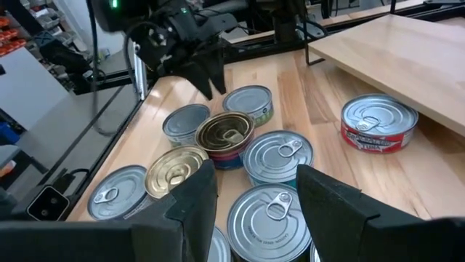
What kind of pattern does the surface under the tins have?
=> Wood grain
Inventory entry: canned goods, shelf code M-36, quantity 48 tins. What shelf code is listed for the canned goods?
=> The shelf code listed for the canned goods is M-36.
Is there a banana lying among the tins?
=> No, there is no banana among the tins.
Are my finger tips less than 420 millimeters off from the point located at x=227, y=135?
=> yes
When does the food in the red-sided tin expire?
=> I can't tell from the photo when the food in that tin expires.
